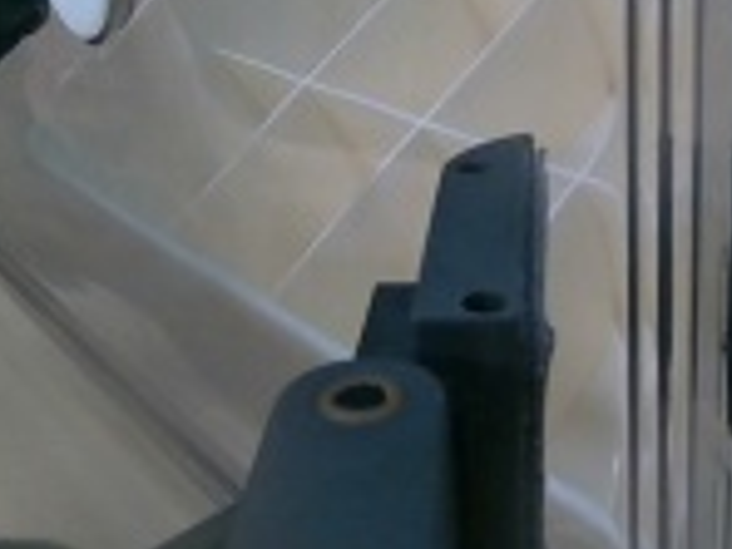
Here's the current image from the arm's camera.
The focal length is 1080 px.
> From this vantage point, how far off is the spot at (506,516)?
Roughly 0.077 m
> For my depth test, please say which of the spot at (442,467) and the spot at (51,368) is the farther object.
The spot at (51,368)
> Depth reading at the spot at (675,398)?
Roughly 0.080 m
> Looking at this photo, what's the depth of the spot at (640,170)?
Roughly 0.075 m
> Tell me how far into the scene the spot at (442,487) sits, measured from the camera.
Roughly 0.063 m
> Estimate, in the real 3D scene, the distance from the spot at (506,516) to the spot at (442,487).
Roughly 0.016 m
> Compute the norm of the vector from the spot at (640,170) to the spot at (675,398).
Roughly 0.018 m
